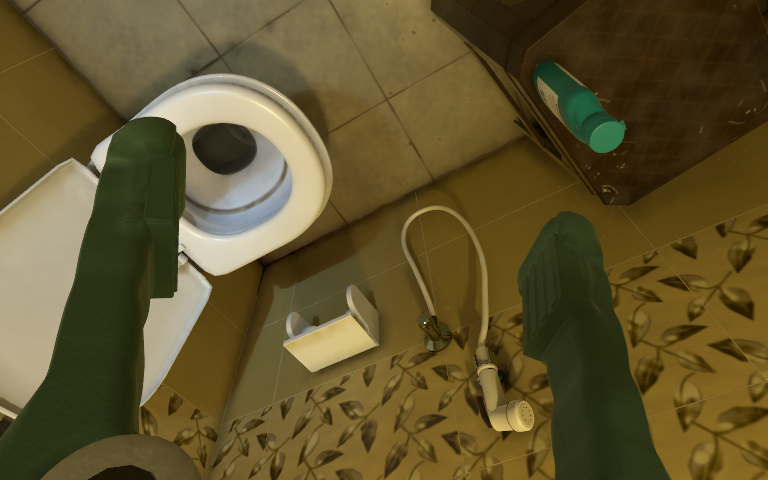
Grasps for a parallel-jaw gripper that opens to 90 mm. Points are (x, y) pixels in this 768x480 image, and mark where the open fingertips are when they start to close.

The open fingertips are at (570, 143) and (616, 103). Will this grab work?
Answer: Yes

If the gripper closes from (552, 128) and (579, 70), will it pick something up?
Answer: No

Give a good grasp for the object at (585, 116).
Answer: [[569, 137], [618, 107]]

